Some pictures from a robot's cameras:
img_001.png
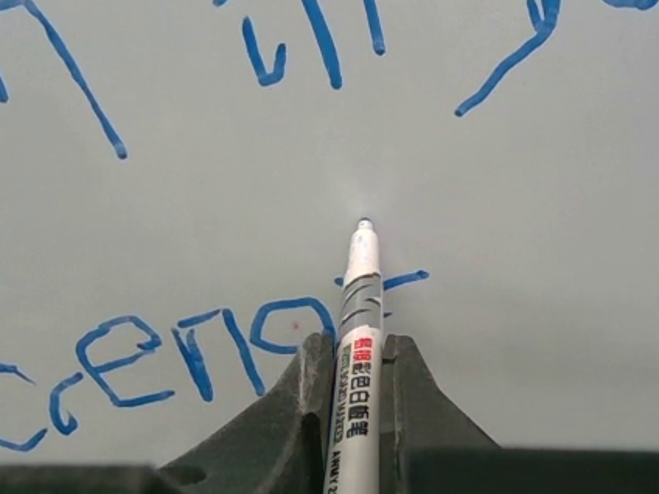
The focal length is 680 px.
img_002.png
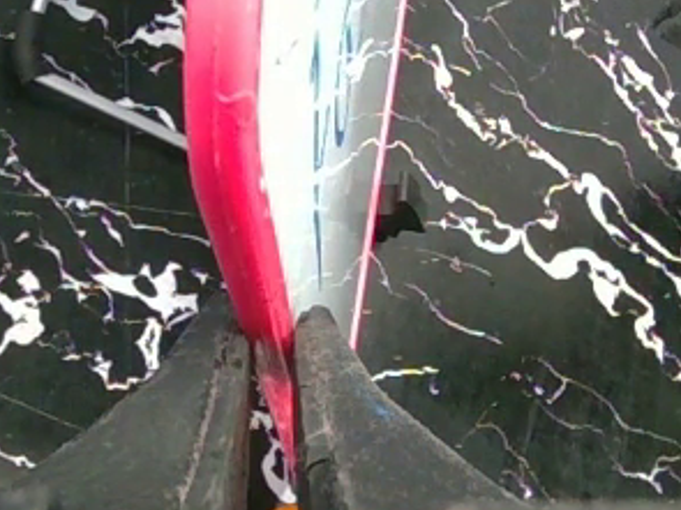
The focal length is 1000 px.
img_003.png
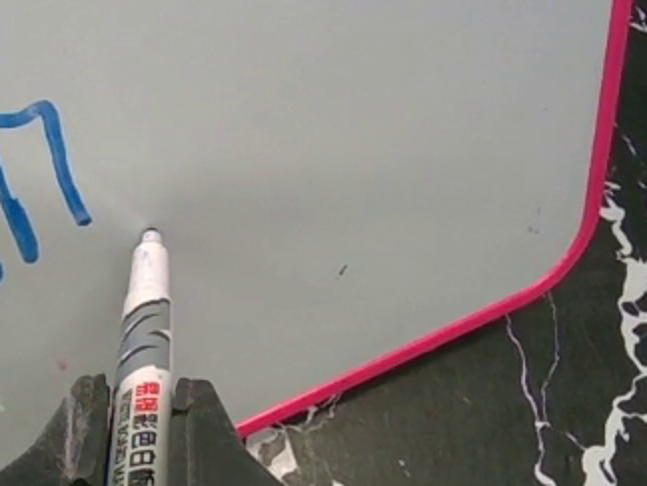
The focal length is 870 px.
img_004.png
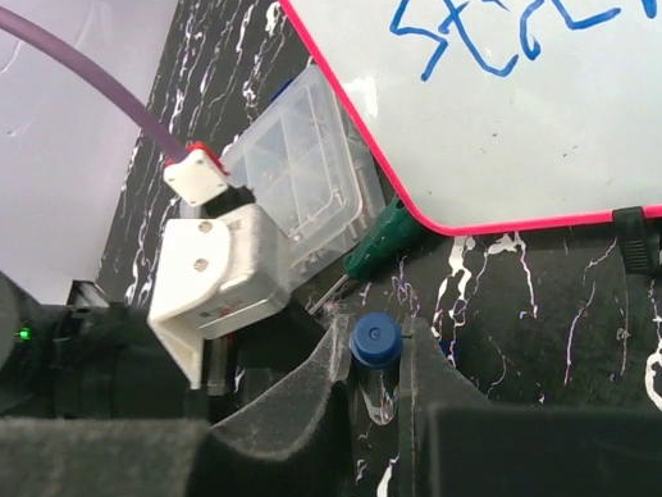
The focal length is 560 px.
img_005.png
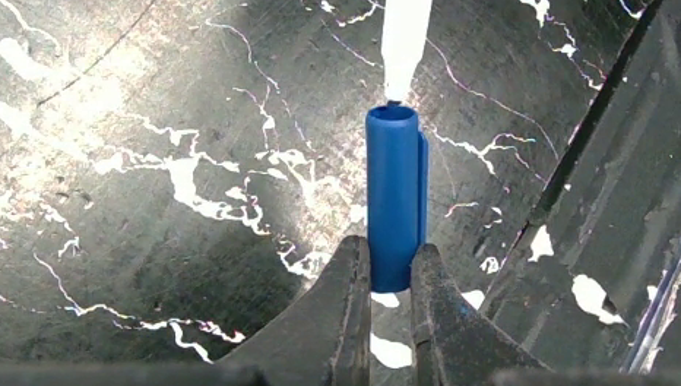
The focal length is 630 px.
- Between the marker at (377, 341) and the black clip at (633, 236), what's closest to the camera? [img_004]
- the marker
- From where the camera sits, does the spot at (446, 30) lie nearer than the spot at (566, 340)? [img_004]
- yep
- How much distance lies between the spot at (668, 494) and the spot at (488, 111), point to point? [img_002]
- 19.5 centimeters
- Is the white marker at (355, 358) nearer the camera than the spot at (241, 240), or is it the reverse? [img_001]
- the white marker at (355, 358)
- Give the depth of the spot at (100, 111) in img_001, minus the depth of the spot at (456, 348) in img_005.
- 10.0 centimeters
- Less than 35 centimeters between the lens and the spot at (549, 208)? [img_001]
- yep
